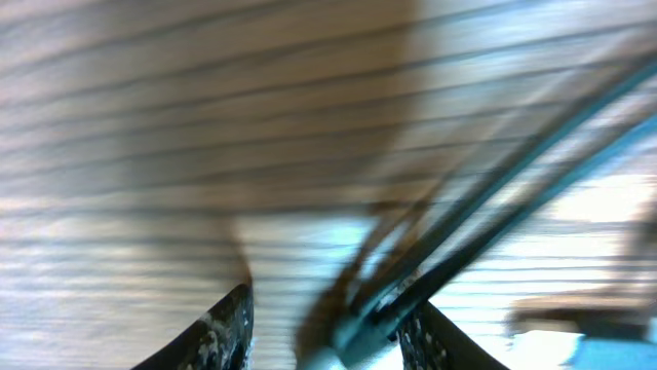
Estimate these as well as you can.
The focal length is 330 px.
**Say whether pixel <194, 266> sits closer to the lens than pixel <281, 108> does.**
no

**What's the depth of pixel <427, 179> in this frame (cm)?**
about 7.7 cm

**Where along the depth axis is pixel <523, 222>, counting from the camera (cm)?**
about 8.1 cm

**Does pixel <264, 292> appear closer to the camera than pixel <243, 81> in this picture?**
no

**distance from camera to pixel <468, 64> (cm)?**
about 6.4 cm

**Pixel <523, 222> from pixel <427, 179>, distance (cm)?**
about 2.7 cm

